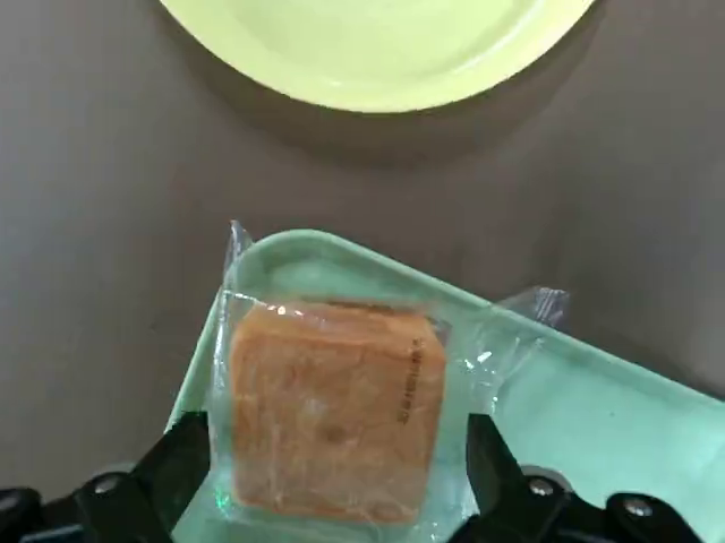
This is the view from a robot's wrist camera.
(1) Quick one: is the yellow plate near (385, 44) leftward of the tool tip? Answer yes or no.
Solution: no
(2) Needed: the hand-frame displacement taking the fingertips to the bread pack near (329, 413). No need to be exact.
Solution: 0cm left, 1cm up, 1cm back
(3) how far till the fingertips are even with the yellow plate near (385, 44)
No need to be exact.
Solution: roughly 2cm
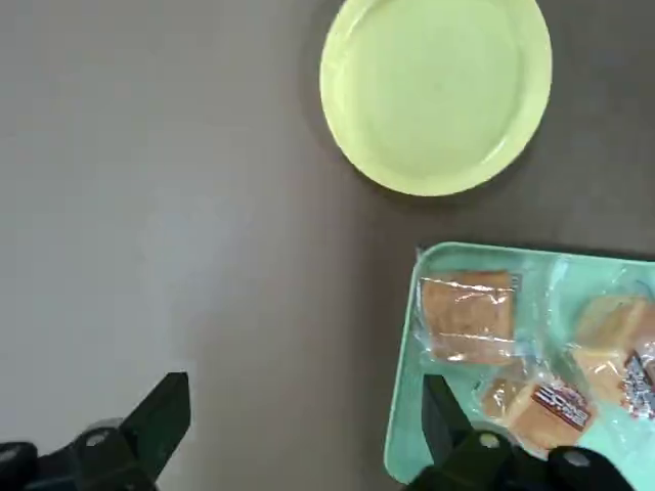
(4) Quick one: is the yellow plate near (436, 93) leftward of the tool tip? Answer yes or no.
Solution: no
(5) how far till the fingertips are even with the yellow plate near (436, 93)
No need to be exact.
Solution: roughly 20cm
